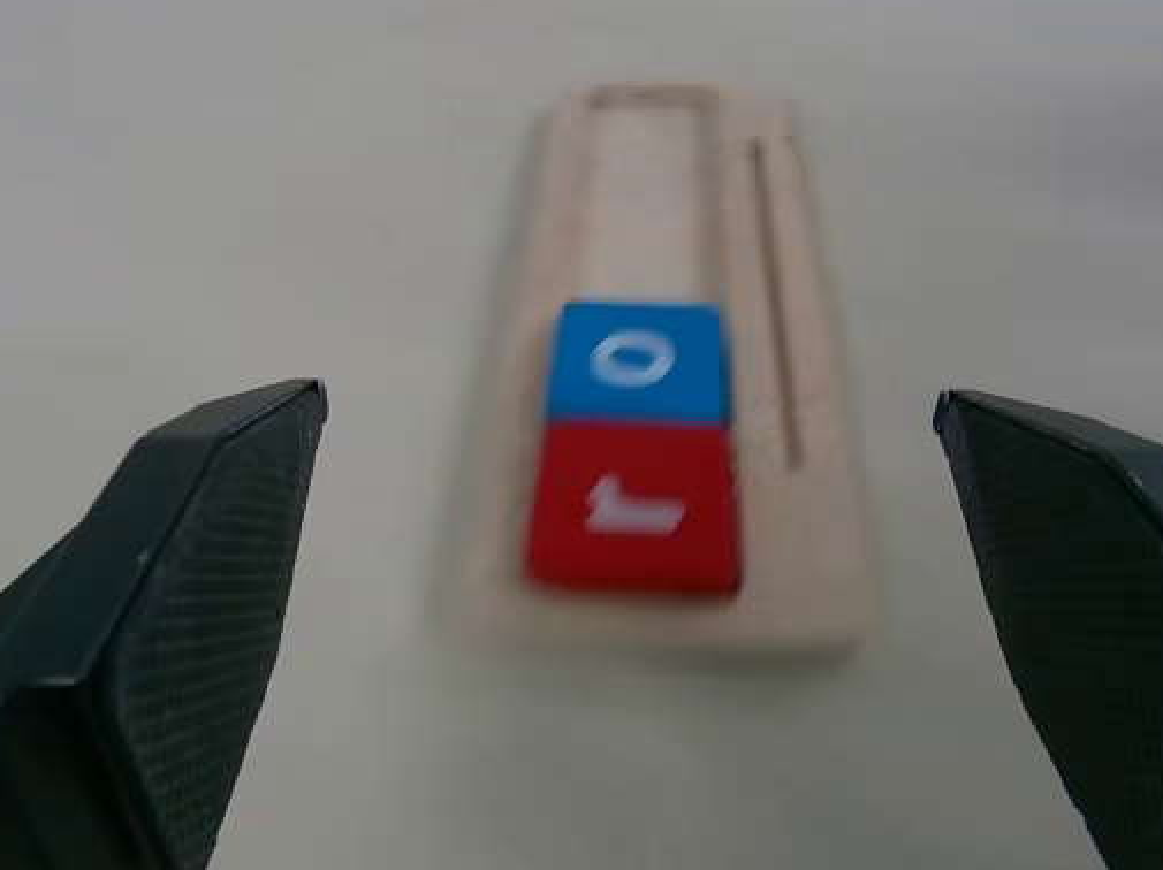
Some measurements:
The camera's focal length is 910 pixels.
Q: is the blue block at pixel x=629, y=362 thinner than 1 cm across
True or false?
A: false
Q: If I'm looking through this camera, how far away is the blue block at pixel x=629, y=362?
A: 17.8 cm
